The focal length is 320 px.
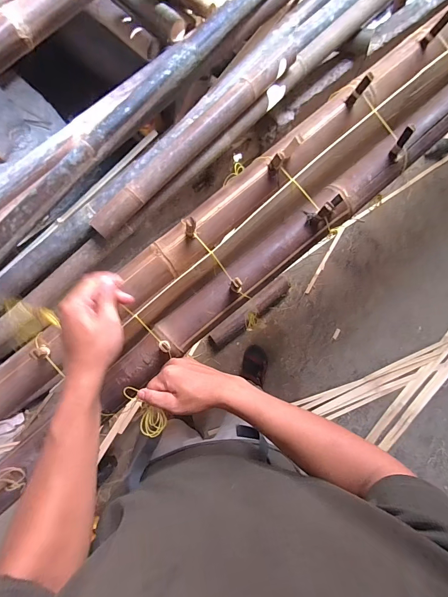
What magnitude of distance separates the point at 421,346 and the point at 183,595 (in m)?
1.610

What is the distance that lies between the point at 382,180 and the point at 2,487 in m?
0.787

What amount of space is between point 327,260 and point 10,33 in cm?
130.3

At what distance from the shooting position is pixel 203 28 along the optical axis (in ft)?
3.647

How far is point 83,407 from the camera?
36.2 cm

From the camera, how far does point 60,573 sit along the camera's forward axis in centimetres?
32.1

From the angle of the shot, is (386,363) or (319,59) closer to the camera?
(319,59)

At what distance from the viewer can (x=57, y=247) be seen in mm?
1031

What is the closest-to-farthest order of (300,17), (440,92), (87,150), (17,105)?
(440,92), (87,150), (300,17), (17,105)

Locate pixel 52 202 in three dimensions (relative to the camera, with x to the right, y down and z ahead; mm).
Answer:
(-543, -298, 1072)

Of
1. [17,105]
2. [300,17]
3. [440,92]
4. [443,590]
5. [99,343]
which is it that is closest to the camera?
[443,590]

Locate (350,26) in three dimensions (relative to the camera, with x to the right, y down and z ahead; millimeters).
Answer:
(443, -935, 1168)

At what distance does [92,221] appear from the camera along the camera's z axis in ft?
3.344

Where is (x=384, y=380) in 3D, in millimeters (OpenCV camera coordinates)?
(755, 392, 1461)

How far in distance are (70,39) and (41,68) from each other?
246 mm

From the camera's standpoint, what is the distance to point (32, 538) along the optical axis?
31.5 cm

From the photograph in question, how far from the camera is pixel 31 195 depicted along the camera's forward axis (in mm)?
1054

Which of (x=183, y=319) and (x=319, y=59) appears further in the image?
(x=319, y=59)

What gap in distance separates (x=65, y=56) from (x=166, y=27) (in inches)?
44.04

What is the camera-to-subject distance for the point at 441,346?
4.903 feet

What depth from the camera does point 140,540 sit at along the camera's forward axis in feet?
0.940

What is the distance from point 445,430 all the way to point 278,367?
0.844 meters

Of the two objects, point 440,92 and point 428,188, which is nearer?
point 440,92
